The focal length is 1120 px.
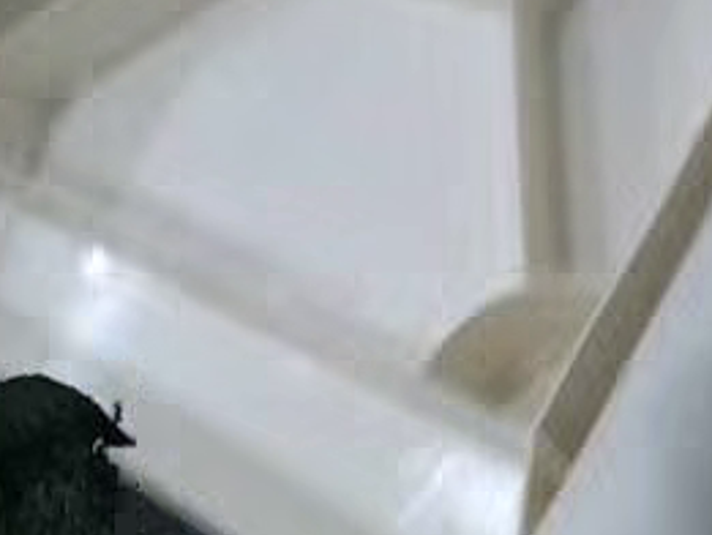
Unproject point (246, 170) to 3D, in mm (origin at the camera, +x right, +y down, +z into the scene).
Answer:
(-30, -27, 310)

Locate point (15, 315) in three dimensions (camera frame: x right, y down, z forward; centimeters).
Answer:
(-9.7, 1.4, 31.9)

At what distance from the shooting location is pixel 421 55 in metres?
0.297

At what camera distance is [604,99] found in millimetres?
256

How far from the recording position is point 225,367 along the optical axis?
285 mm

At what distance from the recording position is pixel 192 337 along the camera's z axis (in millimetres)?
294

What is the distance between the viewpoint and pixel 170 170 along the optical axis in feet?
1.051

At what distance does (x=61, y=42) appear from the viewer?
331 mm

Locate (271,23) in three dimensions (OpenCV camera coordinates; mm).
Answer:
(-24, -70, 325)

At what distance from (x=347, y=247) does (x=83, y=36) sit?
0.111m

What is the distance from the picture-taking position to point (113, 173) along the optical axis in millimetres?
327

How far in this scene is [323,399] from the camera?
0.266 meters

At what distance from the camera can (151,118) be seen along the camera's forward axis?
1.080 feet
